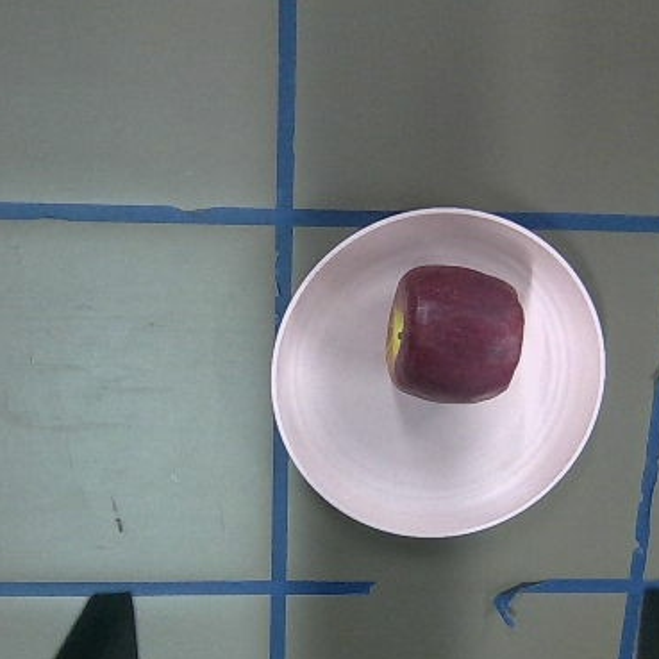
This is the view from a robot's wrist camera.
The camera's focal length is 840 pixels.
Determine the physical width of the plate at column 411, row 465.
A. 19.7 cm
B. 39.2 cm
C. 9.9 cm
D. 77.8 cm
A.

The plate at column 411, row 465 is how far from the camera?
A. 25.5 cm
B. 52.8 cm
C. 12.3 cm
B.

